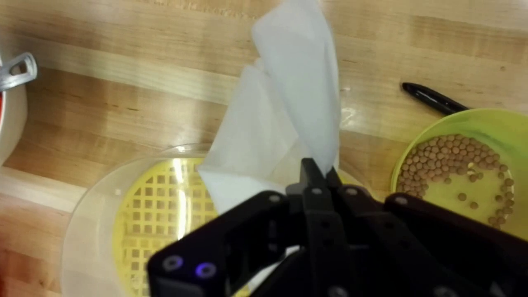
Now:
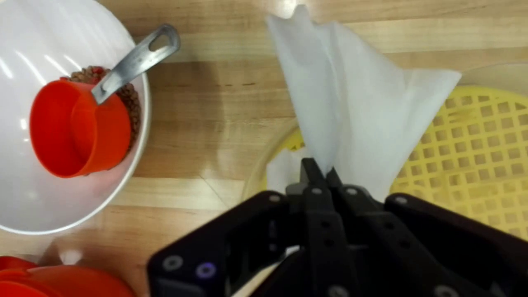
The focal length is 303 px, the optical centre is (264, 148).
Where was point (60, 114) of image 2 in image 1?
out of view
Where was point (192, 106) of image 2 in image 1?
[79, 117]
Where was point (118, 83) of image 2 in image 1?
out of view
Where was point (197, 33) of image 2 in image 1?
[97, 51]
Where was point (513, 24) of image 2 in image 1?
[362, 112]
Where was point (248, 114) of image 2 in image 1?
[126, 136]
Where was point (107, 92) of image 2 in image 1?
out of view
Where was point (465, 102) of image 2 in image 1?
hidden
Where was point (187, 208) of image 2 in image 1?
[58, 209]
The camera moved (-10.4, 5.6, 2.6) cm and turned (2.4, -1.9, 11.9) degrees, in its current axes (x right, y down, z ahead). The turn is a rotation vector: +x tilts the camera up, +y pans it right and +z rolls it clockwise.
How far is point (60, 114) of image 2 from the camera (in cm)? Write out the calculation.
Match in image 1: out of view, so can't triangulate
Estimated depth ≈ 25.4 cm
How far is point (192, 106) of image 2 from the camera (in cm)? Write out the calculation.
Match in image 1: (79, 117)
Lens distortion: small
Corrected for the turn = (79, 117) rotated by (-2.4, 1.9, -11.9) degrees = (92, 167)
Parallax in x = 92 - 192 = -100 px
Pixels from centre = 92 - 264 = -172 px
Depth = (focal length × move right - pixels from centre × move ahead) / parallax = (303 × (-10.4) - (-172) × 2.6) / (-100) = (-3151.2 - (-447.2)) / (-100) = -2704 / (-100) = 27.0 cm
